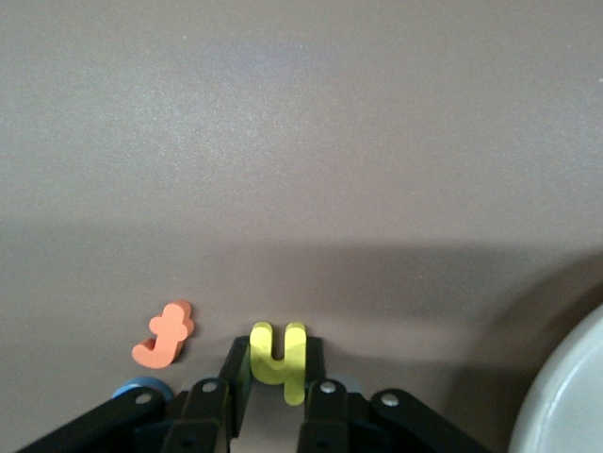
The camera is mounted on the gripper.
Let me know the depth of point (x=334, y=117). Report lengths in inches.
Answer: about 5.9 inches
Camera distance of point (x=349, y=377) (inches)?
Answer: about 6.1 inches
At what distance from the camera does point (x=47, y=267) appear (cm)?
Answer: about 16.2 centimetres
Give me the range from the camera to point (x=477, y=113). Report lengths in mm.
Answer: about 147 millimetres
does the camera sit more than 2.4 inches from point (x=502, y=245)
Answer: yes
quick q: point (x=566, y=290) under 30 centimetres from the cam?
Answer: yes
